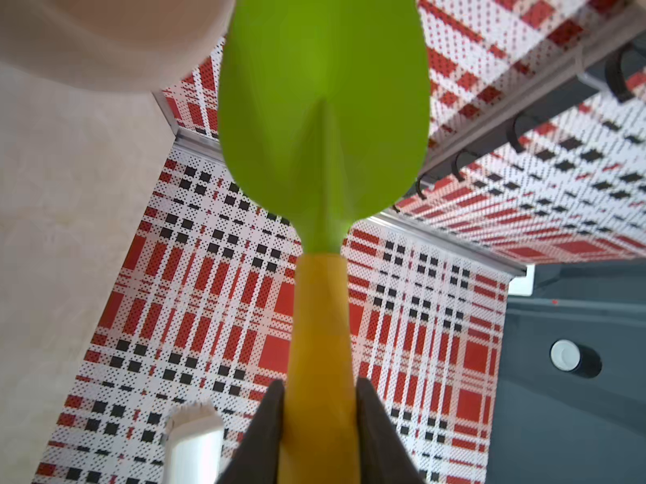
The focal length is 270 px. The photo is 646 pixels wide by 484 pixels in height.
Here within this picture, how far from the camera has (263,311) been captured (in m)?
0.62

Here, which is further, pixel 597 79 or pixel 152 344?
pixel 152 344

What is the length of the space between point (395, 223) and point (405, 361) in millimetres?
324

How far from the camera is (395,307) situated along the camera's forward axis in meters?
0.70

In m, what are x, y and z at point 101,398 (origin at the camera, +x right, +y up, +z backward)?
(-0.430, -0.285, -0.523)

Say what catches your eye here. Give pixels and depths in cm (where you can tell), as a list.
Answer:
- handle [320,336]: 8.0 cm
- blade [324,104]

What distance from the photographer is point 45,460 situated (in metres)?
0.49

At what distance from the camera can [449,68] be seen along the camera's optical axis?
0.30 meters

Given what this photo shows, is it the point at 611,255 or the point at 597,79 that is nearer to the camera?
the point at 597,79

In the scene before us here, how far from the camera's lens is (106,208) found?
39.3cm

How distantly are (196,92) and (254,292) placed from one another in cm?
39.0

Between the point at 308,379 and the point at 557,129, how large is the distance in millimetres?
405

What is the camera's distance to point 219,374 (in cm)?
57.7

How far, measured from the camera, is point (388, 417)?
77 mm

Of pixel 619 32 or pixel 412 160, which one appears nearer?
pixel 412 160

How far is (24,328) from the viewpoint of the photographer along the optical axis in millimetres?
310

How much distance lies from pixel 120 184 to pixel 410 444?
78.1 cm

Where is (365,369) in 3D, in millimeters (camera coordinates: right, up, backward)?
(100, -284, -654)
